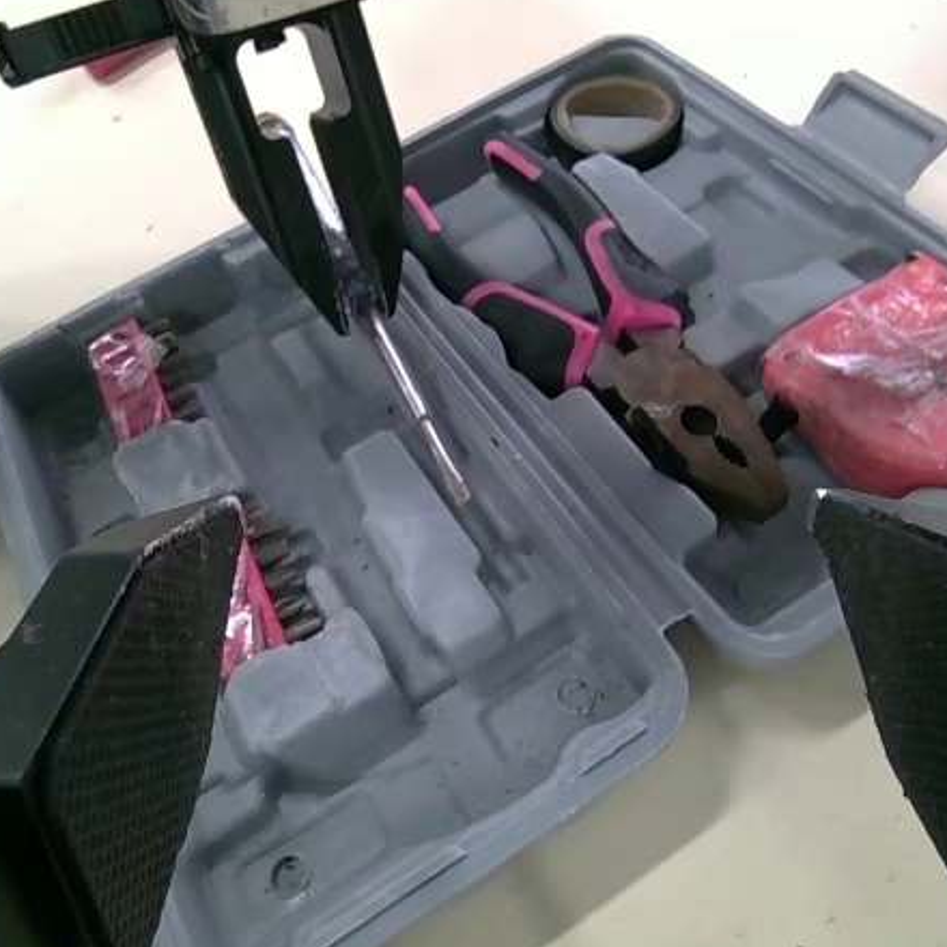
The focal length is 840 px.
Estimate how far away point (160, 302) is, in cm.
25.6
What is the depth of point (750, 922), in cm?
15.4
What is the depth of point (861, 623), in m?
0.091
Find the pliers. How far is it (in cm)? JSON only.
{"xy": [681, 410], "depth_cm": 20.1}
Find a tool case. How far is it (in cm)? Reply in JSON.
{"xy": [489, 676], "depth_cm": 18.2}
